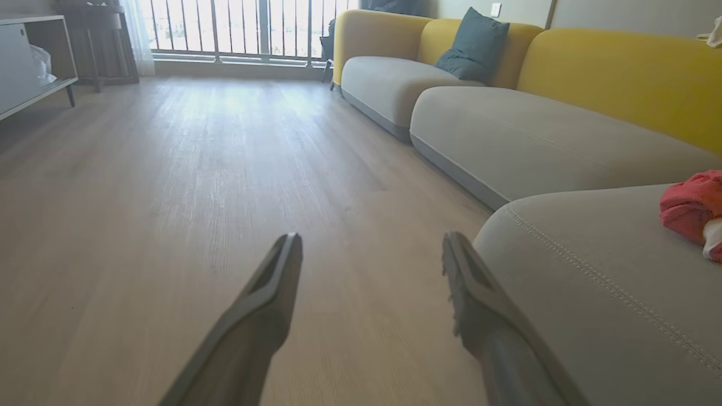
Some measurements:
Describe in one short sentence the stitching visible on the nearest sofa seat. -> A pale line of stitching curves along the edge of the nearest grey seat.
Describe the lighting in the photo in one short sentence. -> Bright daylight comes in from the far end of the room and reflects off the floor.
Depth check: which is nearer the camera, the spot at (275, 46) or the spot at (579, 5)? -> spot at (579, 5)
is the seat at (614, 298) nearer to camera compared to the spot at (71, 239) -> Yes
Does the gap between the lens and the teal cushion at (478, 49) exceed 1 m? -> Yes
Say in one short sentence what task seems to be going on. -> An open, empty gripper is facing across a living room floor beside a sofa, but no specific task is clear yet.
